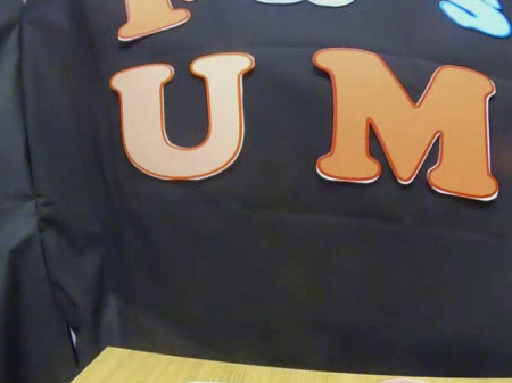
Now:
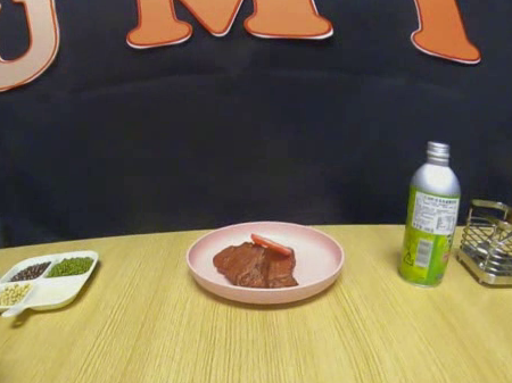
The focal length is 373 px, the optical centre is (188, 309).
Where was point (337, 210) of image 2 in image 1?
[454, 359]
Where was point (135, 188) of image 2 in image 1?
[286, 312]
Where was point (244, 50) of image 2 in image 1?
[420, 202]
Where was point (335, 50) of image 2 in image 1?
[492, 211]
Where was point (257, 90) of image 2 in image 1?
[420, 243]
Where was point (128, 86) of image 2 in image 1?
[304, 214]
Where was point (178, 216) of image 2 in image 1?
[318, 345]
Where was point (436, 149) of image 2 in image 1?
out of view
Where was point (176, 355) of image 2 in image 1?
out of view
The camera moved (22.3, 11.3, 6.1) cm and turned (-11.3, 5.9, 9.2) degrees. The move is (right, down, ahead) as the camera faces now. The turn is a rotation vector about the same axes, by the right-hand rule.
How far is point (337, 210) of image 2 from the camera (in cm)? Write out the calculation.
Match in image 1: (454, 359)
Lens distortion: too large to triangulate
Depth ≈ 65.7 cm
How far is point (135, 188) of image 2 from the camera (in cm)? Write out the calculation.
Match in image 1: (286, 312)
Lens distortion: too large to triangulate
Depth ≈ 72.3 cm
